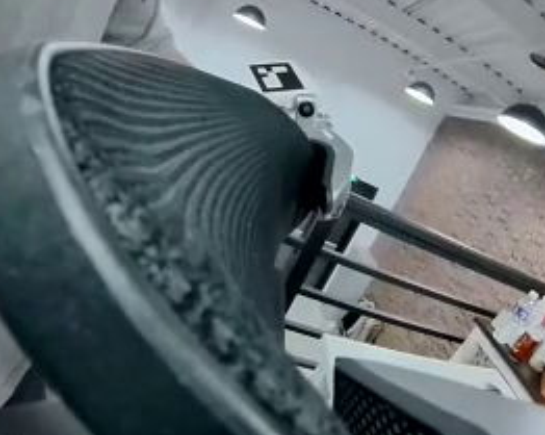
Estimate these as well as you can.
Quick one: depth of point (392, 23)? Approx. 3.724 meters
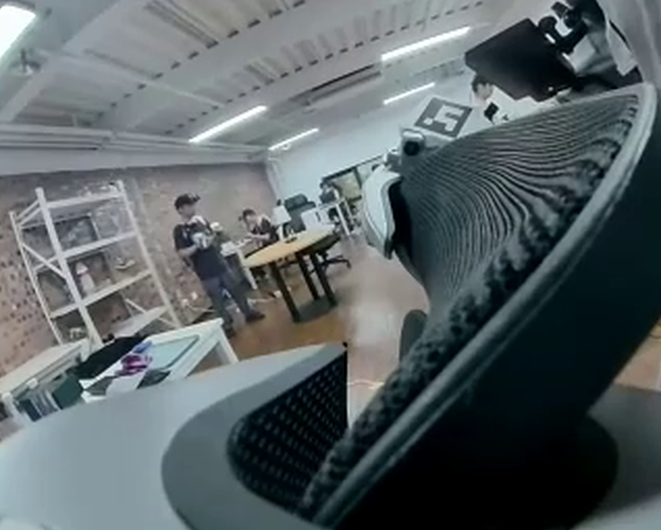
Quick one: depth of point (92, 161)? Approx. 3.160 meters
